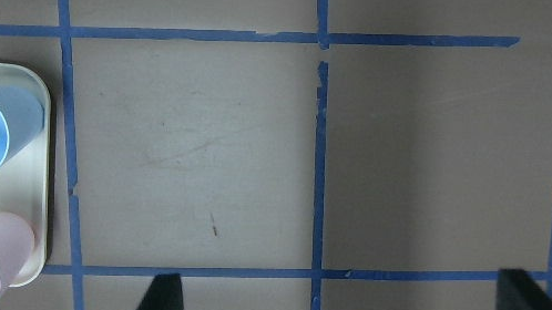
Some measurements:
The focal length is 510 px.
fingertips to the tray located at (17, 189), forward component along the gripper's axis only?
Something like 0.332 meters.
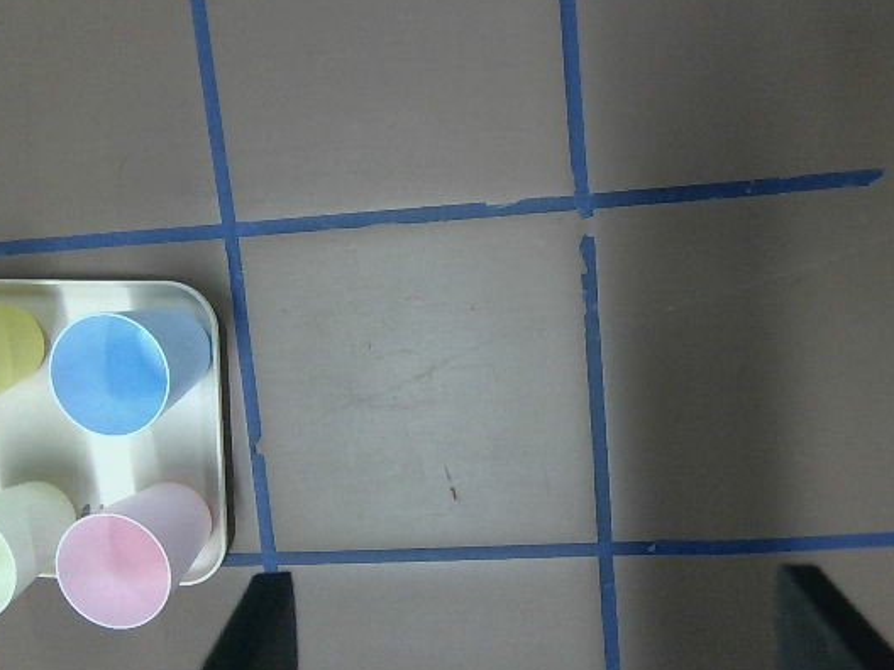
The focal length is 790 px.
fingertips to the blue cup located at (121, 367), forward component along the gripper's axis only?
Something like 0.362 meters.
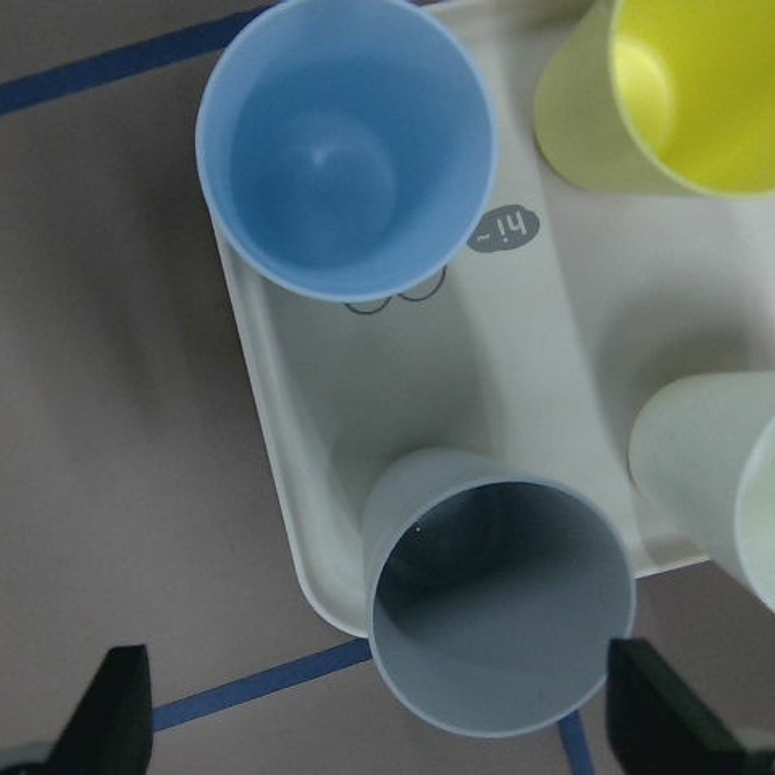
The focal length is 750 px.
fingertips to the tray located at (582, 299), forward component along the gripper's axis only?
Something like 0.135 meters.
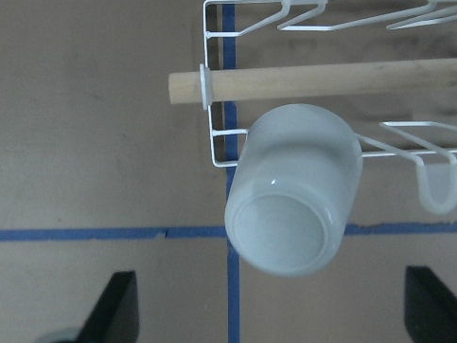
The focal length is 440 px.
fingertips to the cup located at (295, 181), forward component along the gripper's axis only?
Something like 0.055 meters.
